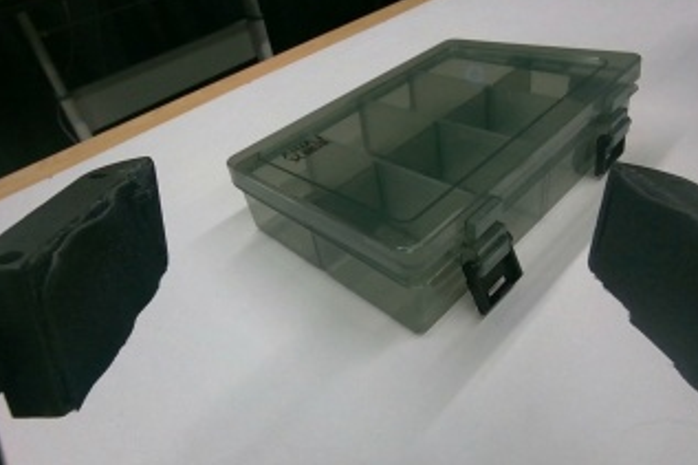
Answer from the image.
How far is the box from where the picture was taken (millimetres)? About 232 mm
Across, is the box bigger than 430 mm? Nope
